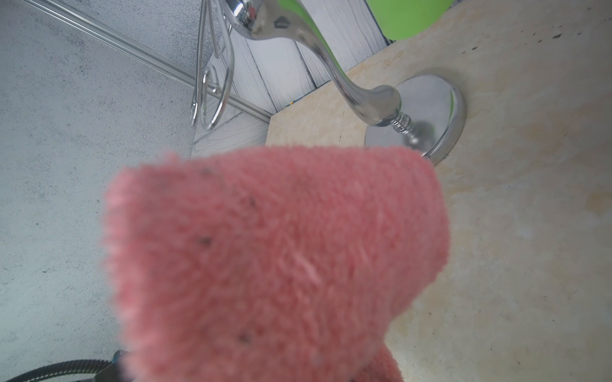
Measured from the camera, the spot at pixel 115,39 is 53.9 centimeters away.
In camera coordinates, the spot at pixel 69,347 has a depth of 53.9 centimeters.
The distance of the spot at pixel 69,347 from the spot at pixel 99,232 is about 27.3 centimeters.
